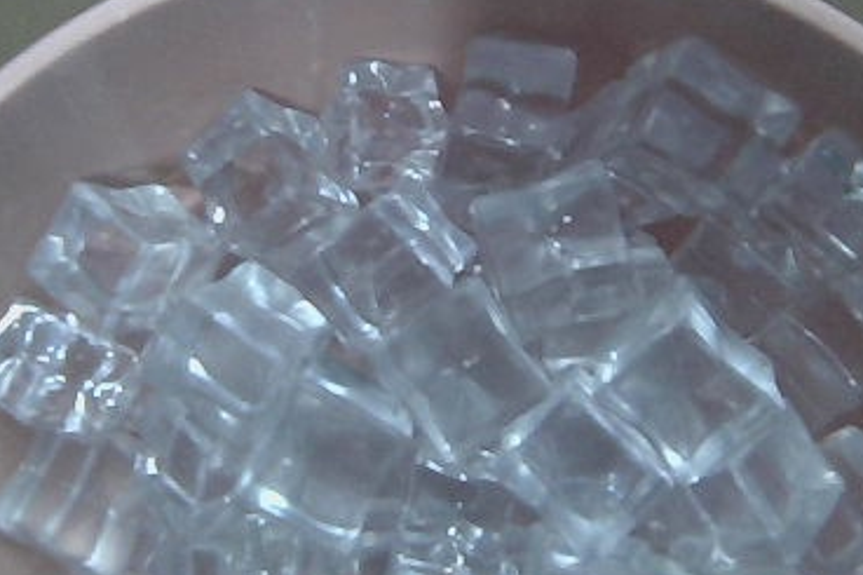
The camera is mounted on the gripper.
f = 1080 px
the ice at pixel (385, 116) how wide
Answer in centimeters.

approx. 2.3 cm

